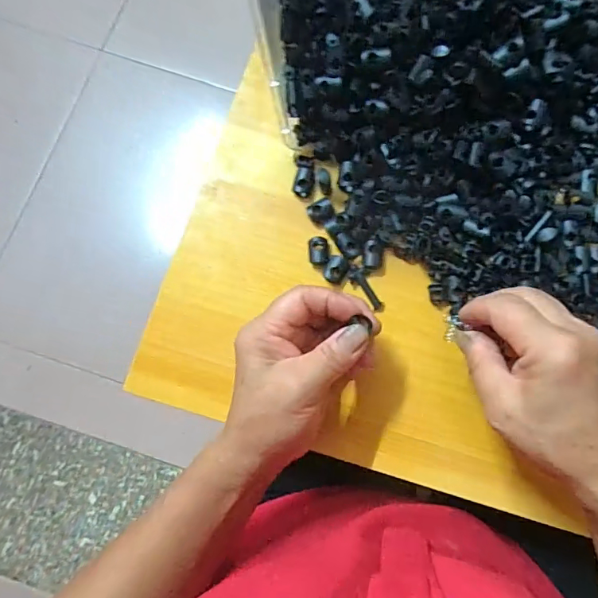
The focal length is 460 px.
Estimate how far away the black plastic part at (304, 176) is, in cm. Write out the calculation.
Opposite edges: (305, 155), (301, 198)
Real size ≈ 3.3 cm
Size in the image = √((305 - 301)² + (198 - 155)²) = 43 px
Distance = focal length · real size / size in the image = 460 · 3.3 / 43 = 35.3 cm
